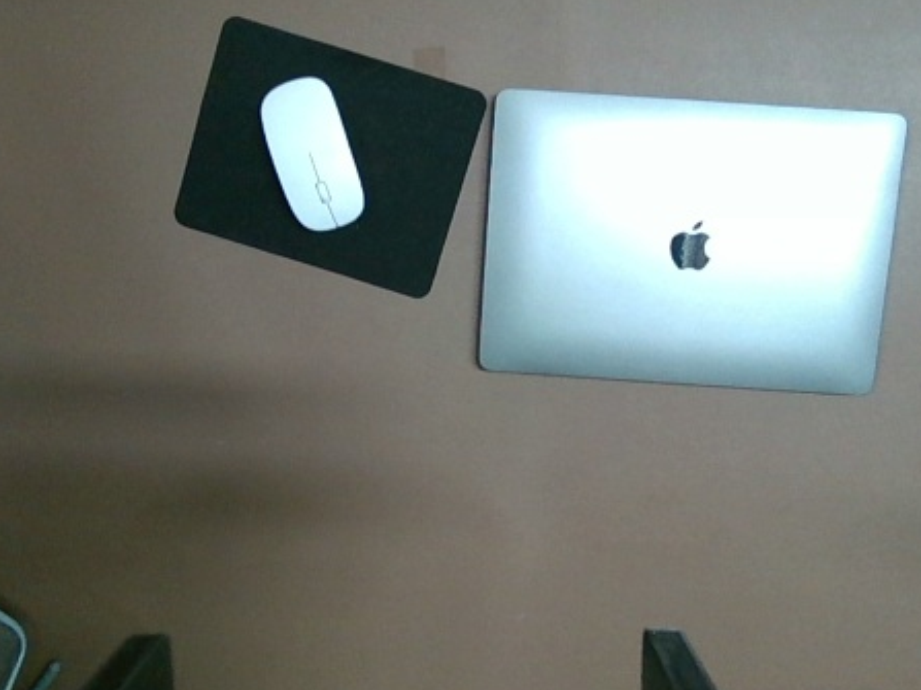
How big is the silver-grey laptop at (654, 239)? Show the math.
Real size ≈ 30.2 cm
Edges: (486, 229), (889, 255)
Size in pixels = √((889 − 486)² + (255 − 229)²) = 404 px
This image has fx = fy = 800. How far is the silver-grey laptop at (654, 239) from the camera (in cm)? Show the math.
Depth = focal length × real size / size in pixels = 800 × 30.2 / 404 = 59.8 cm
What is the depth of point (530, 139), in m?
0.593
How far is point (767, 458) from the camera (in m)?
0.624
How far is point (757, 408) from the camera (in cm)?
61.9
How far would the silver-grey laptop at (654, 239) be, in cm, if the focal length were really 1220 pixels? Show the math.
Depth = focal length × real size / size in pixels = 1220 × 30.2 / 404 = 91.2 cm
